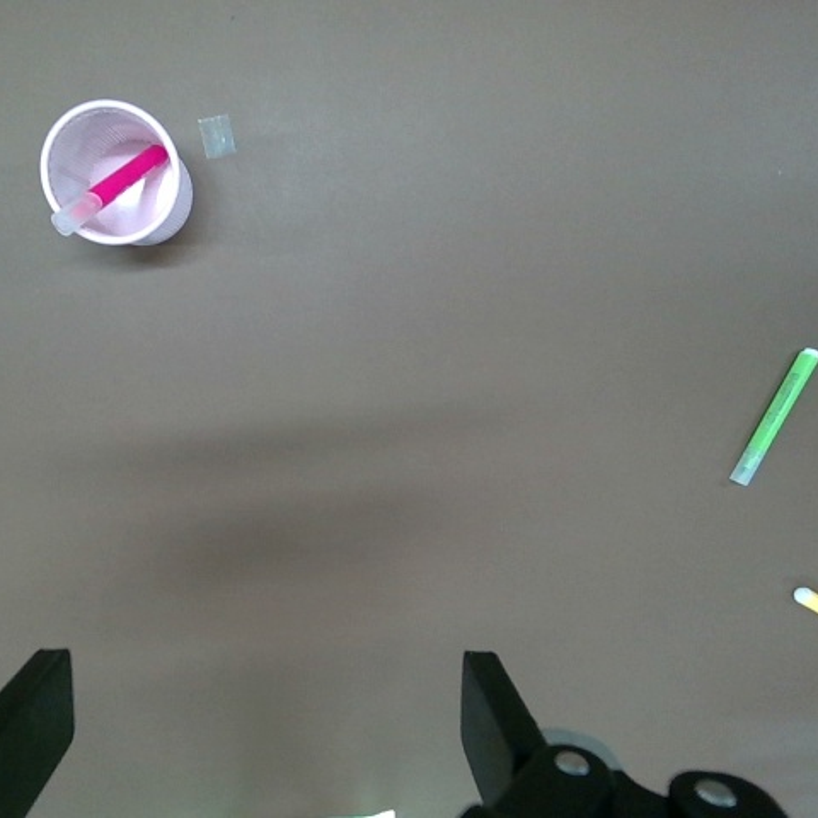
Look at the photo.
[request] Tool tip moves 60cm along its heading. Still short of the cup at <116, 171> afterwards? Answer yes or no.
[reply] no
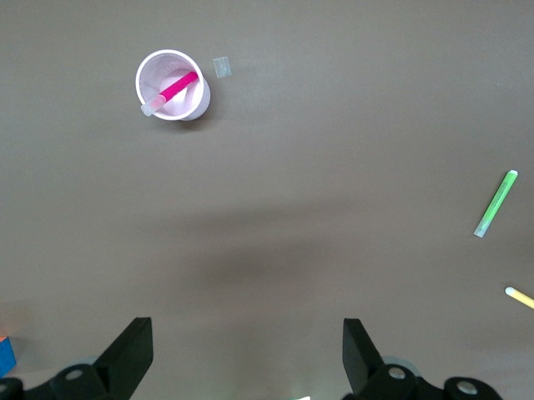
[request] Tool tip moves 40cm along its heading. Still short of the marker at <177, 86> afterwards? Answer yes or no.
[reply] no
